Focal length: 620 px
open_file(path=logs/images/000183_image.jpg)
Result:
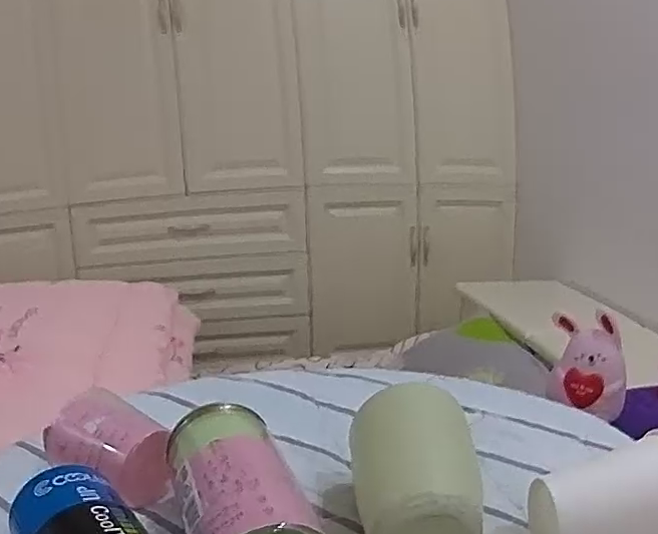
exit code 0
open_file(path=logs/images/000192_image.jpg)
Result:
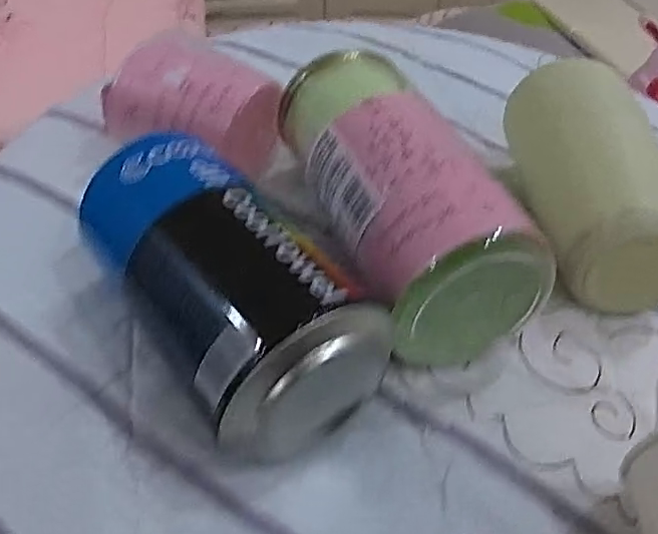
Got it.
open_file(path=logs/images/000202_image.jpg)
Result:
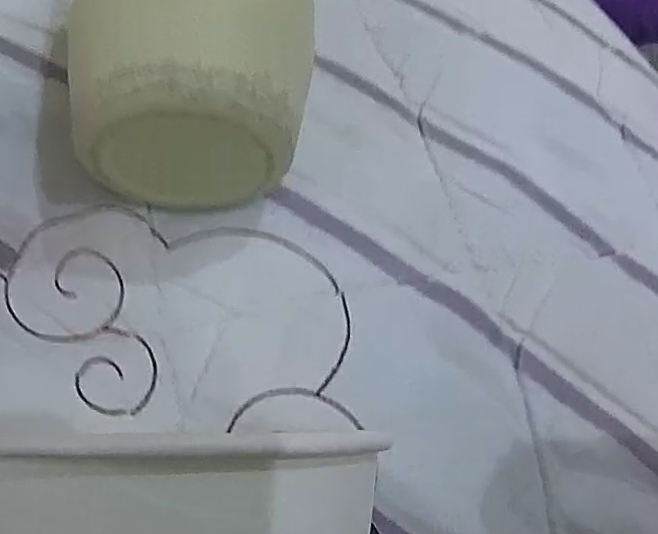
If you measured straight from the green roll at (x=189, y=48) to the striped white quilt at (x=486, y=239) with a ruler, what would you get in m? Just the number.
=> 0.11
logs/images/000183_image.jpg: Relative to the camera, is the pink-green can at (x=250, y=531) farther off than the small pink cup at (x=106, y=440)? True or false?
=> false
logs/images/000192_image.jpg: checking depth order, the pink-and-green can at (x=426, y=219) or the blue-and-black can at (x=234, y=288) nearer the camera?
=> blue-and-black can
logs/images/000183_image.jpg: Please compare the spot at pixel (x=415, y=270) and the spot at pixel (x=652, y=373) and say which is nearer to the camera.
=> spot at pixel (x=652, y=373)
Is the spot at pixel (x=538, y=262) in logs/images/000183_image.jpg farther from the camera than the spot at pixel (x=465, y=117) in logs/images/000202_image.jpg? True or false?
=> true
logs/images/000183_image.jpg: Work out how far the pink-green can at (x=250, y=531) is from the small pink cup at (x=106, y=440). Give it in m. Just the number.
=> 0.14
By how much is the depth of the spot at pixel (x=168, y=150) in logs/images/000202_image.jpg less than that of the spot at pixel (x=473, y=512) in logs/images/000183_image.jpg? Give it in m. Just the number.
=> 0.14
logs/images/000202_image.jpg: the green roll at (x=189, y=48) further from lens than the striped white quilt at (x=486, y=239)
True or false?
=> false
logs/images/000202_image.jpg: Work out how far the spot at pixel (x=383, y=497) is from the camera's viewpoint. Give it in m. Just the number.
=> 0.15
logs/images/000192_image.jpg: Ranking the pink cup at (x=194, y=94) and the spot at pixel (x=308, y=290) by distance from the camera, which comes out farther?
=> pink cup at (x=194, y=94)
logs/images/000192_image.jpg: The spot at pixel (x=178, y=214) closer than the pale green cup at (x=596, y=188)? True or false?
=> true
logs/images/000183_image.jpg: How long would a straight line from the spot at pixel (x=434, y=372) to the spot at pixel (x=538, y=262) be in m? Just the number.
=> 0.92
